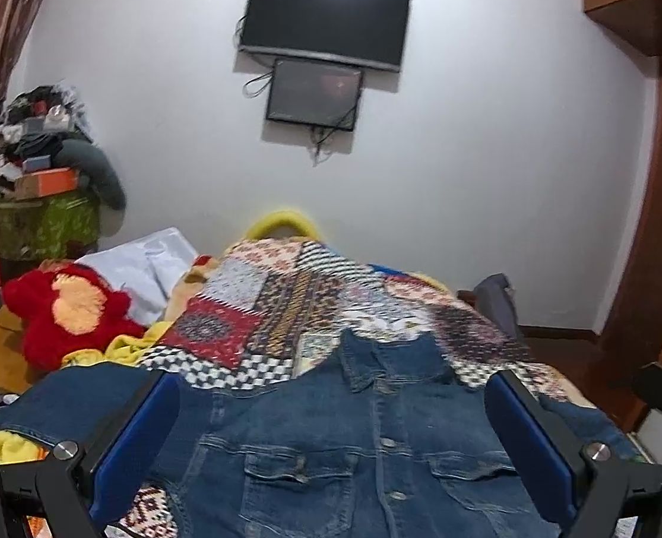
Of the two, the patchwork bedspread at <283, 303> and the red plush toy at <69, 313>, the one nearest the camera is the red plush toy.
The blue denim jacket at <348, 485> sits 0.358 metres from the camera.
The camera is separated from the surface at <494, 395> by 0.101 metres.
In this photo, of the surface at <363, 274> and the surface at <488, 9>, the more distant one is the surface at <488, 9>.
